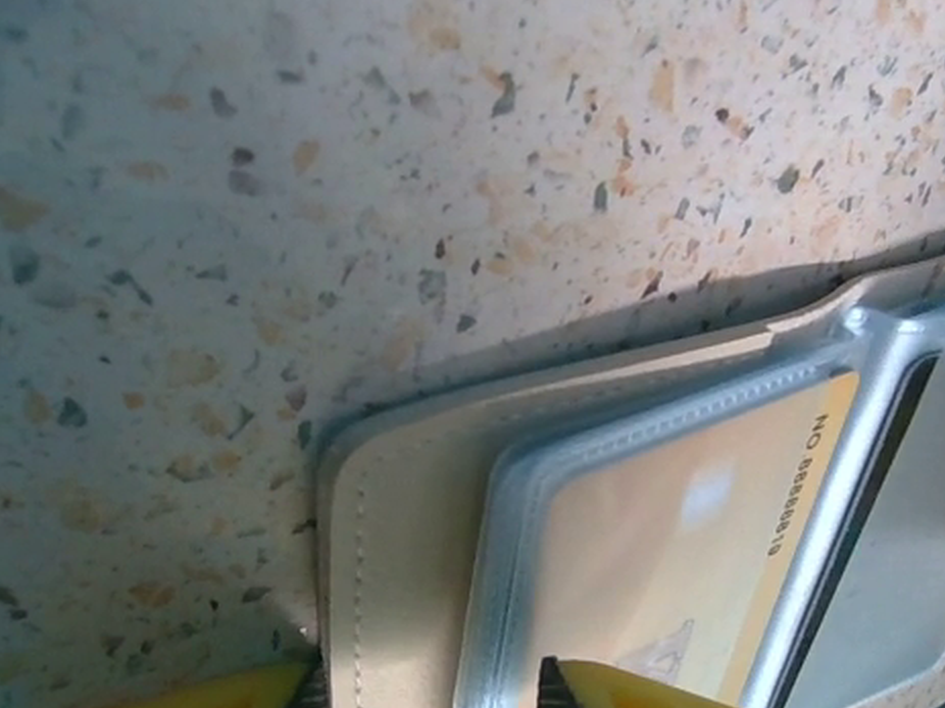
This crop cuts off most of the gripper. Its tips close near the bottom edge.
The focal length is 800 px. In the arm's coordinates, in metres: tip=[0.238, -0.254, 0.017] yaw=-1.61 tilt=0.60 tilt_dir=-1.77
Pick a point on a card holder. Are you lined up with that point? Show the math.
Card holder: pixel (401, 513)
Spot straight below the gripper: (413, 676)
Error right in the image ~ -0.001 m
Error up in the image ~ 0.026 m
Image right, in the arm's axes = (cos(yaw), sin(yaw)) = (cos(-1.61), sin(-1.61)) = (-0.039, -0.999)
Image up, in the arm's axes = (-sin(yaw), cos(yaw)) = (0.999, -0.039)
Move = error right * image right + error up * image up = -0.001 * (-0.039, -0.999) + 0.026 * (0.999, -0.039) = (0.026, 0.000) m
New position = tip + move = (0.238, -0.254) + (0.026, 0.000) = (0.264, -0.254) m
Distance to move = sqrt(0.026**2 + 0.000**2) = 0.026 m
Lined up (within 0.02 m)? 0.026 >= 0.02, so no
